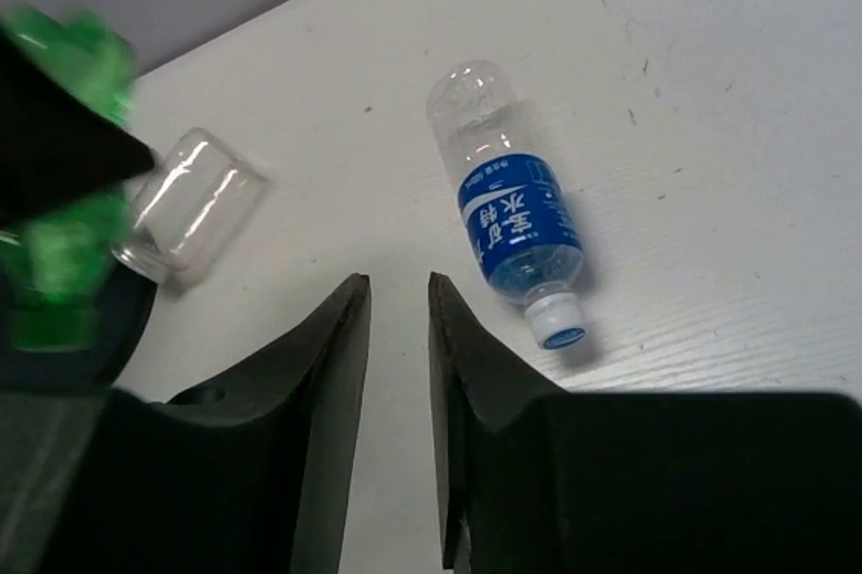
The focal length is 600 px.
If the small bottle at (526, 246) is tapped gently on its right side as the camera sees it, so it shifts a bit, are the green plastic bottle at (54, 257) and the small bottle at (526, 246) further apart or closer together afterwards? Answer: Closer together
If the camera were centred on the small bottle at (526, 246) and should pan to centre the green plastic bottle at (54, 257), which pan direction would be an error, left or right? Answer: Right
